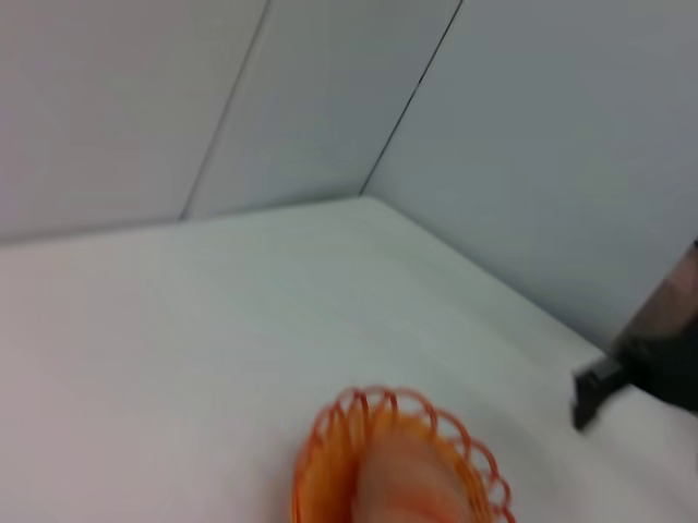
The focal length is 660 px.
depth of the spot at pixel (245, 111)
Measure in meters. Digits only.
0.587
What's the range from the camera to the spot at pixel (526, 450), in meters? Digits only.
0.536
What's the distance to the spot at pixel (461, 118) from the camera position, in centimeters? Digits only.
86.0
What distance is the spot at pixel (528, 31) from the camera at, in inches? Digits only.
31.5
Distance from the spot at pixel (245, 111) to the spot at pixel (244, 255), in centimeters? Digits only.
12.8
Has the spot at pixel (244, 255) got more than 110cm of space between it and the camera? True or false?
False.
